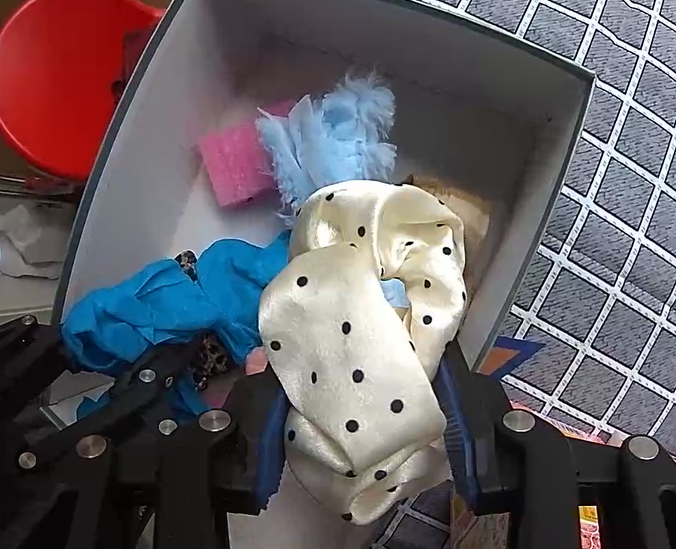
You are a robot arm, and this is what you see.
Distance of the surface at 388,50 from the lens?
20.1 cm.
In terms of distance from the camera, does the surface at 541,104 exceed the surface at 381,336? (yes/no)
Yes.
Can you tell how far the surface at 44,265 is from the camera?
89.4 cm.
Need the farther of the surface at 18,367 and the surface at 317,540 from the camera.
The surface at 317,540.
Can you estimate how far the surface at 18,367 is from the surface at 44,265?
98.7 cm.
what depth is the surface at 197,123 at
24.6 cm.
